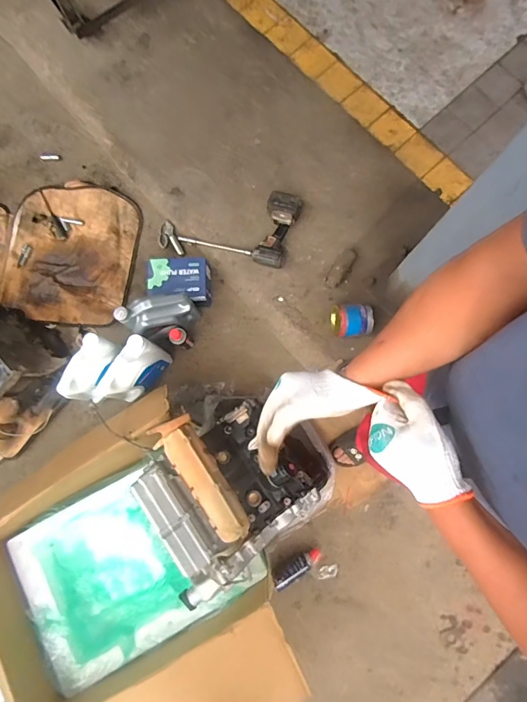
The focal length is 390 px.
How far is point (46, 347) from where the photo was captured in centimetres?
143.3

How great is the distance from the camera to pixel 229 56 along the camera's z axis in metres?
1.652

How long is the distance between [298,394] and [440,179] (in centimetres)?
146.2

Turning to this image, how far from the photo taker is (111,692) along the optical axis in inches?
40.24

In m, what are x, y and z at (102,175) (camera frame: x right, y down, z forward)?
(-0.665, -0.728, 1.618)

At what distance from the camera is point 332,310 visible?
4.652 feet

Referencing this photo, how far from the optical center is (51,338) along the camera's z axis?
146.9cm

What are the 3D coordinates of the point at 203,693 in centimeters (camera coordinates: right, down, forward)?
(-15.5, 89.4, 102.0)

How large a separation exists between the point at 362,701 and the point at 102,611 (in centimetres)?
92.3

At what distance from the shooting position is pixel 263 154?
1575mm

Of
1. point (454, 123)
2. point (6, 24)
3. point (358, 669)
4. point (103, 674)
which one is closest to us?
point (103, 674)

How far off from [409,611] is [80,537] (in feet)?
3.754

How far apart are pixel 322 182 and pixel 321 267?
340 mm

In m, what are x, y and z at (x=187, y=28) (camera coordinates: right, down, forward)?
(-0.331, -1.399, 1.694)

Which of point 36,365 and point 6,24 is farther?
point 6,24

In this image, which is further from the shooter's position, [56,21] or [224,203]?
[56,21]

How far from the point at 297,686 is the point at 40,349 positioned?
131.5cm

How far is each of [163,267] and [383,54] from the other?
1291 millimetres

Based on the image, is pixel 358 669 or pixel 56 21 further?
pixel 56 21

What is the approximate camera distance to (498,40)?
64.33 inches

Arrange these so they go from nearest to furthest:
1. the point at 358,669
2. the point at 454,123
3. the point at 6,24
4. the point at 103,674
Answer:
the point at 103,674 → the point at 358,669 → the point at 454,123 → the point at 6,24

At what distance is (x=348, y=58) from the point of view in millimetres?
1639

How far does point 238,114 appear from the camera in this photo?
1615mm
